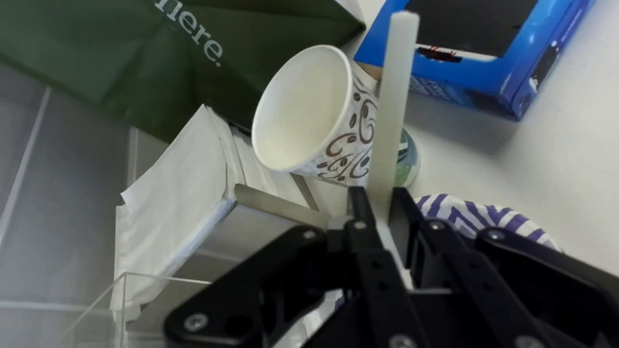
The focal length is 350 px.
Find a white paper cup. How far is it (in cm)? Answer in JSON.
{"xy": [315, 119], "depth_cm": 25.1}
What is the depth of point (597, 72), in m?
0.219
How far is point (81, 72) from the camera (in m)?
0.393
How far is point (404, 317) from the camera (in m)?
0.075
